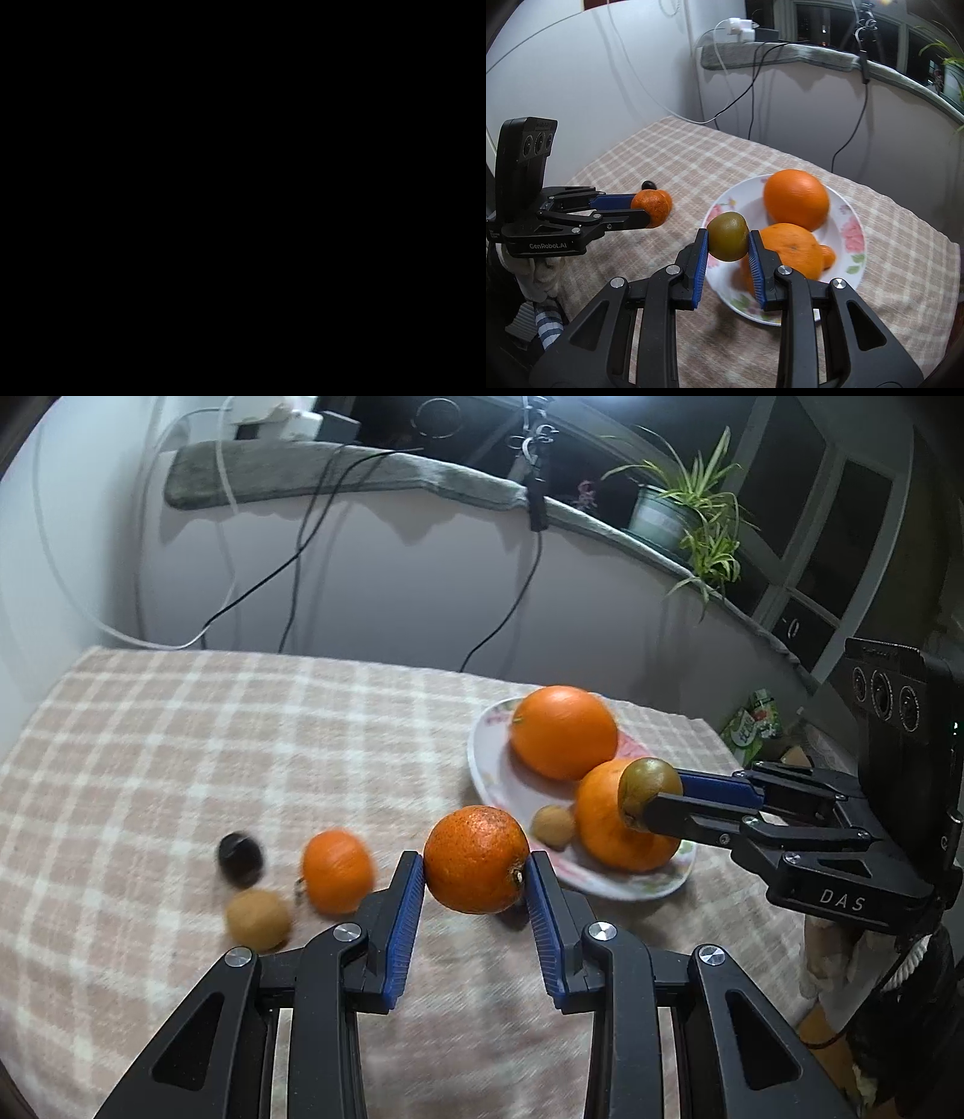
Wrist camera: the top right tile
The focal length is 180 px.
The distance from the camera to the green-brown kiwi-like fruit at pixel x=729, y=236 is 11.5 cm.
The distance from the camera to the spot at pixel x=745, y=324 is 13.7 cm.
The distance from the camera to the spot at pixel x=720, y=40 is 40.0 cm.
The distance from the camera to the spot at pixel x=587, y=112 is 31.9 cm.
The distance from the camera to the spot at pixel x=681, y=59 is 45.0 cm.
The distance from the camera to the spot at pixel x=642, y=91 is 41.3 cm.
